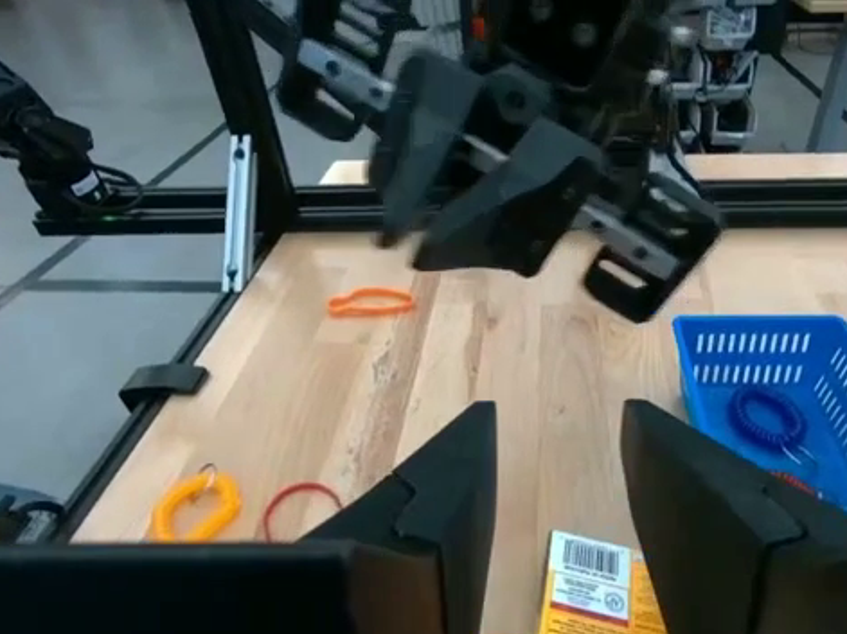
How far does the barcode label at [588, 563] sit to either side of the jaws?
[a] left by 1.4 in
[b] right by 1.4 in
b
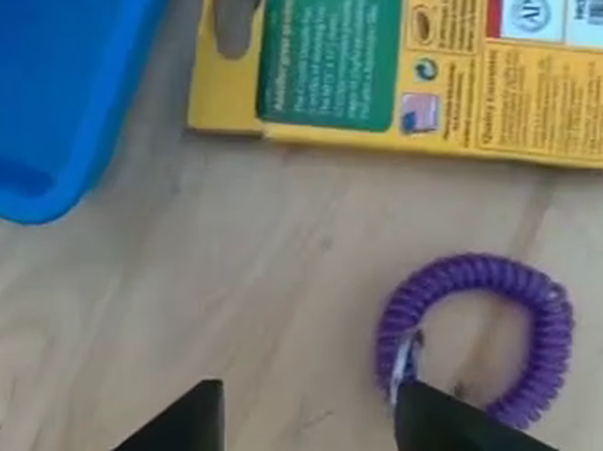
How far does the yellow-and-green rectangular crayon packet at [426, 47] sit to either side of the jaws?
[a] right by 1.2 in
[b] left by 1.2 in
a
